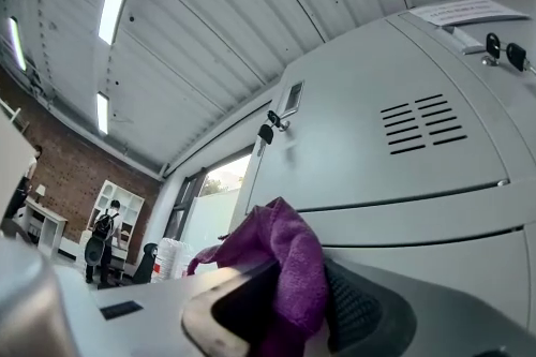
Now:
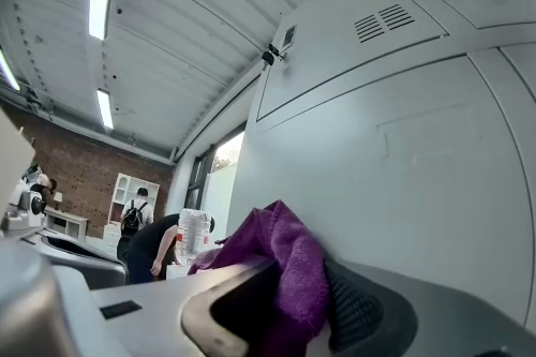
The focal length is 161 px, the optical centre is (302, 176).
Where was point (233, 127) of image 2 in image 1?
[226, 154]
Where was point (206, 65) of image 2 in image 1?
[208, 90]
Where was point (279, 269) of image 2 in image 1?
on the gripper
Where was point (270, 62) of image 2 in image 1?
[269, 139]
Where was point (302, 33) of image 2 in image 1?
[310, 96]
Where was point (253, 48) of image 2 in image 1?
[256, 80]
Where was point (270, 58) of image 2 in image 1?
[269, 132]
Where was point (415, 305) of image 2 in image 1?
on the gripper
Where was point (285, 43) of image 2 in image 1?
[289, 105]
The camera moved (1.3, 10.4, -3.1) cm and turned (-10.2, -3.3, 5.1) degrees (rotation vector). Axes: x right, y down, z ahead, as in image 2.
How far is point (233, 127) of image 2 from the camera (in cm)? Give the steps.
Same point in image 1: (226, 154)
Lens distortion: small
Corrected for the turn = (226, 154) rotated by (10.2, 3.3, -5.1) degrees = (232, 131)
Disparity in y = 131 - 127 = 4 px, too small to triangulate
Depth ≈ 220.1 cm
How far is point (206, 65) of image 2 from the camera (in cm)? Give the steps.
Same point in image 1: (208, 90)
Lens distortion: too large to triangulate
Depth ≈ 149.1 cm
